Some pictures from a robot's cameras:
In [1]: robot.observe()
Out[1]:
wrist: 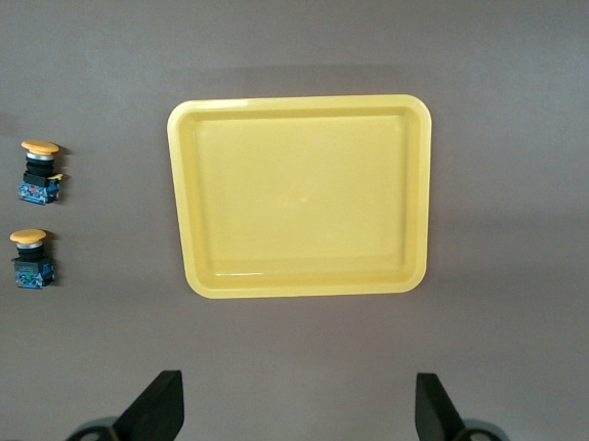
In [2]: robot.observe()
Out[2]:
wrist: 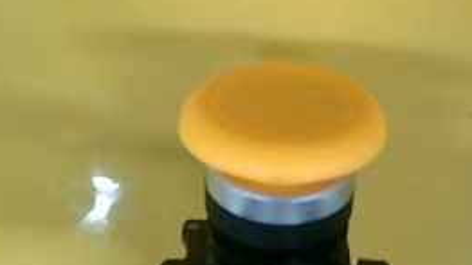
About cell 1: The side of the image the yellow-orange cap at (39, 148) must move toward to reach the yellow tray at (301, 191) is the right.
